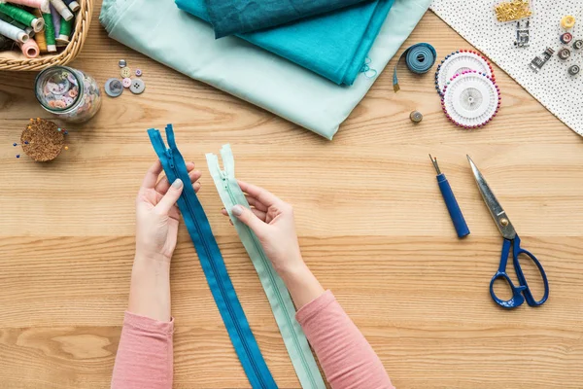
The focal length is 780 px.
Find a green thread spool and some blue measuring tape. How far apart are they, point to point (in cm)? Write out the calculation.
Green thread spool: at (50, 33), depth ≈ 100.6 cm
Blue measuring tape: at (416, 60), depth ≈ 104.8 cm
Gap across the image ≈ 47.9 cm
Depth gap = 104.8 - 100.6 = 4.2 cm
Straight-line distance = √(gap across the image² + depth gap²) = √(47.9² + 4.2²) = 48.1 cm
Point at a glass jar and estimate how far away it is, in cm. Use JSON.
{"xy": [68, 93], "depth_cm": 101.0}
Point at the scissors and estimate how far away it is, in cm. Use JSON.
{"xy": [506, 249], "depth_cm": 104.6}
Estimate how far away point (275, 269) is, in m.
1.04
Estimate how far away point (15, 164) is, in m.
1.07
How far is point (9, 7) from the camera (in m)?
0.98
